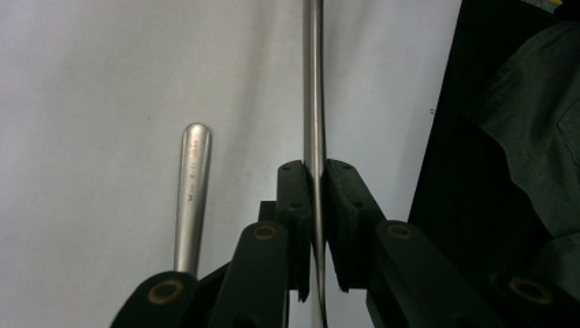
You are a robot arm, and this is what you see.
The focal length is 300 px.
3D distance between pixel (472,172) and pixel (404,88) - 10.9 cm
d(pixel (49,78), pixel (315,151)) - 14.0 cm
depth reading for pixel (404,88) - 16.6 cm
pixel (49,78) depth beyond pixel (315,151) - 5.0 cm
depth at pixel (75,267) - 13.9 cm
pixel (472,172) camera range - 22.6 cm
pixel (223,226) z-depth - 14.9 cm
